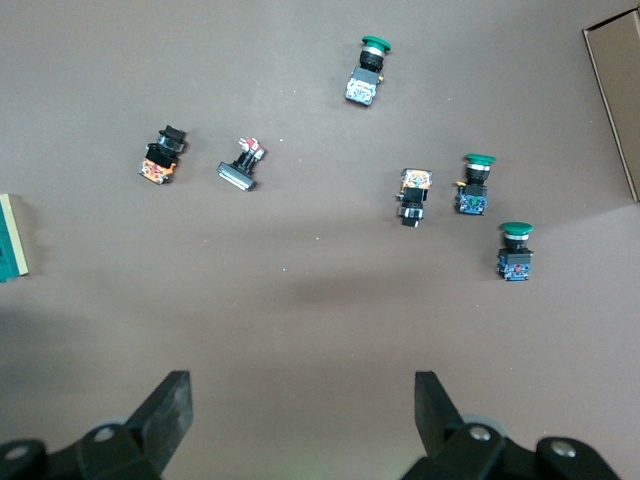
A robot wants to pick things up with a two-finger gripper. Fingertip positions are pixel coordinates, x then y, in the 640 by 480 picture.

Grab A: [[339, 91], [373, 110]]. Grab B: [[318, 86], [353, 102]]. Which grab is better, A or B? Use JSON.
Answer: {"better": "A", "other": "finger_hits_object"}

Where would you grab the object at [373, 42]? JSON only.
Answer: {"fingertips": [[346, 66], [389, 80]]}

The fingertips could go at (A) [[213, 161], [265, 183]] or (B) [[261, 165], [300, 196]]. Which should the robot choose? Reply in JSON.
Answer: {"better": "A", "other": "misses"}

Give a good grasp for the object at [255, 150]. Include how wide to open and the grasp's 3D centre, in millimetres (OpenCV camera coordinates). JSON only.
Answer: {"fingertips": [[224, 151], [266, 180]], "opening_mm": 68, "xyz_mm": [-105, -103, 528]}

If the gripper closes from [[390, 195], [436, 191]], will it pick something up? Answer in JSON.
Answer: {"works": true}

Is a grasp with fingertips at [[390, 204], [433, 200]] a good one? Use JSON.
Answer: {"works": true}

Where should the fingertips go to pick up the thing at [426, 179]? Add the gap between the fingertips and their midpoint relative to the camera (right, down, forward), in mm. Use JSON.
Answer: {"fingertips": [[392, 197], [431, 198]], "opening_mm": 54, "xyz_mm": [123, -60, 531]}

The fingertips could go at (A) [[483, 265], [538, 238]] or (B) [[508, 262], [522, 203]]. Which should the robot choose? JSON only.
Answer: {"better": "A", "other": "finger_hits_object"}

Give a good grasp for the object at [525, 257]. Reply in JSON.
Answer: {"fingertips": [[492, 250], [534, 249]]}

